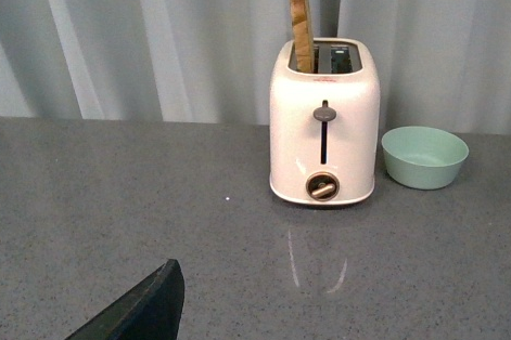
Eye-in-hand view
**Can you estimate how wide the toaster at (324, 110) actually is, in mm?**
122 millimeters.

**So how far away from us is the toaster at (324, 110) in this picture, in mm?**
453 millimeters.

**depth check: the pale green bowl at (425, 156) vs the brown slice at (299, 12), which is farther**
The pale green bowl.

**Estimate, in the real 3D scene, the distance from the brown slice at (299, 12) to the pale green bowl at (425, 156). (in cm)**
29.9 centimeters.

